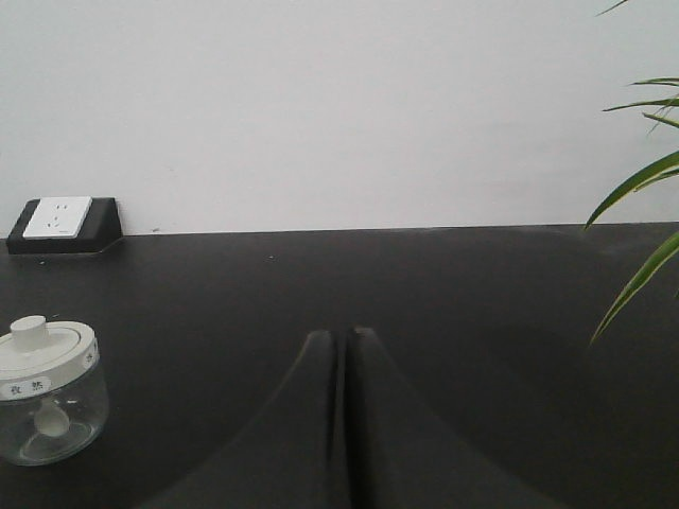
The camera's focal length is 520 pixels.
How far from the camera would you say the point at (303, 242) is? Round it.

Looks like 33 in.

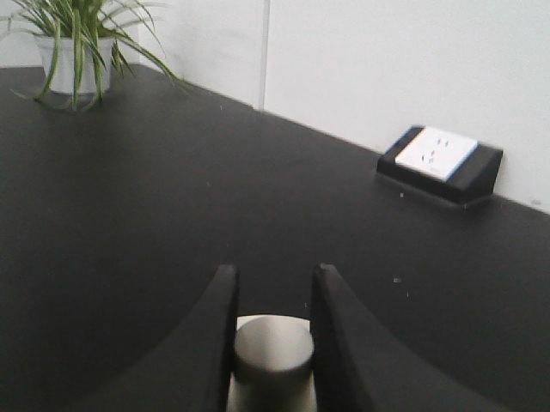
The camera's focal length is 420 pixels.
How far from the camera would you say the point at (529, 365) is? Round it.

Looks like 13 in.

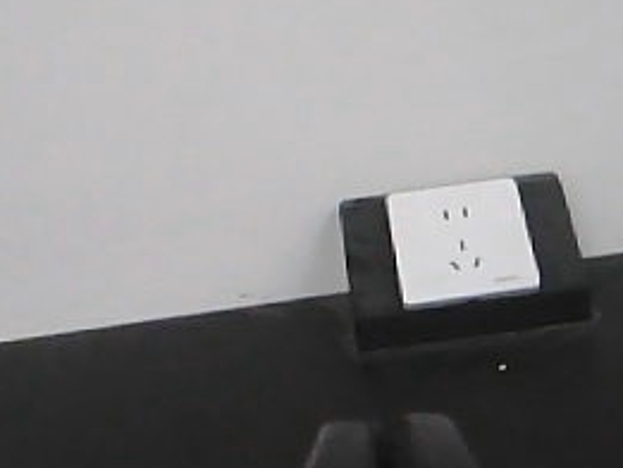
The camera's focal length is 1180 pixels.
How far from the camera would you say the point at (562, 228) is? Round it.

Looks like 29 in.

